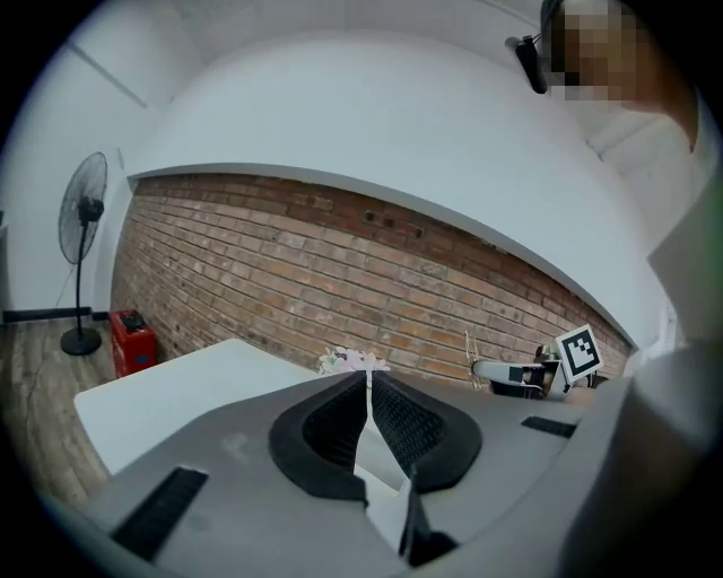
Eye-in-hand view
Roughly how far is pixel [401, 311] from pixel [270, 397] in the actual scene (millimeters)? 562 millimeters
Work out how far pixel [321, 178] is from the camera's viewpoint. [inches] 20.6 inches
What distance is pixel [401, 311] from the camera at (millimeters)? 599 millimeters
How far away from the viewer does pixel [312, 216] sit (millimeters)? 611 millimeters
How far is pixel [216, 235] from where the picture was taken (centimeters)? 61.9 centimeters
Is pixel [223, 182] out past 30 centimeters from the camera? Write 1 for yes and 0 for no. 1
